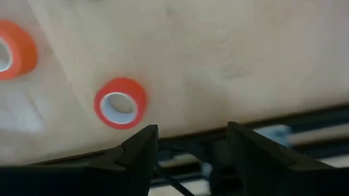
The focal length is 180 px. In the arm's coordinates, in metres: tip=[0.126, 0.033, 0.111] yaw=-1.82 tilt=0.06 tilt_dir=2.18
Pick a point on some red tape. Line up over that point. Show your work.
Red tape: pixel (120, 102)
Where the gripper would land: (187, 77)
Gap right in the picture ≈ -0.085 m
Gap up in the picture ≈ -0.034 m
Picture right, in the arm's axes = (cos(yaw), sin(yaw)) = (cos(-1.82), sin(-1.82)) = (-0.247, -0.969)
Picture up, in the arm's axes = (-sin(yaw), cos(yaw)) = (0.969, -0.247)
Move = gap right * picture right + gap up * picture up = -0.085 * (-0.247, -0.969) + (-0.034) * (0.969, -0.247) = (-0.012, 0.091) m
New position = tip + move = (0.126, 0.033) + (-0.012, 0.091) = (0.114, 0.124) m
Length of the move = sqrt((-0.012)^2 + 0.091^2) = 0.092 m
Lined up to begin with (within 0.02 m)? 0.092 >= 0.02, so no
